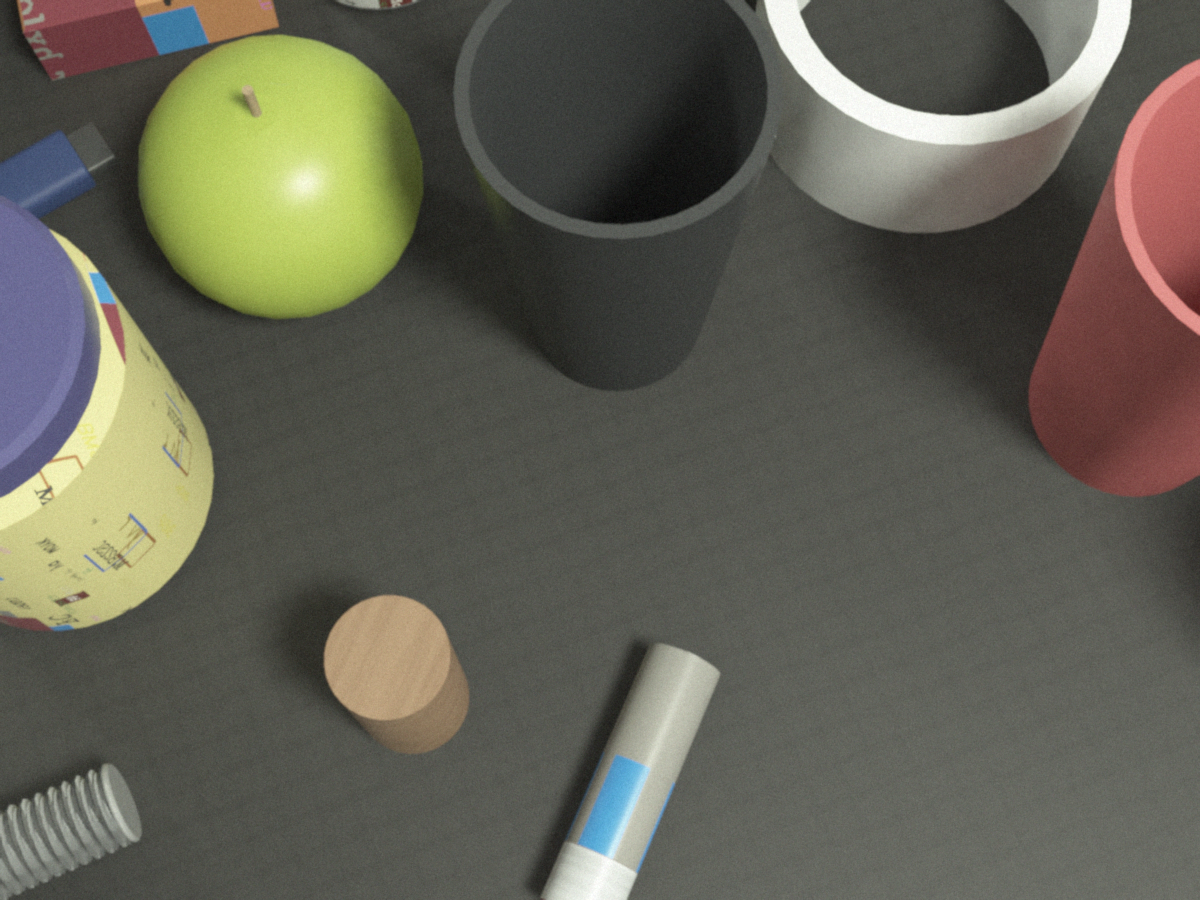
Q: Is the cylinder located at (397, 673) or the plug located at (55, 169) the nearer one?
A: cylinder
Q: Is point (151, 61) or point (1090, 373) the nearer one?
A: point (1090, 373)
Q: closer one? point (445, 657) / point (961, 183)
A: point (445, 657)
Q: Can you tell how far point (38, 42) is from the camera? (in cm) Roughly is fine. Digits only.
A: 44
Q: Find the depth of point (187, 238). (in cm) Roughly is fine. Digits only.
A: 39
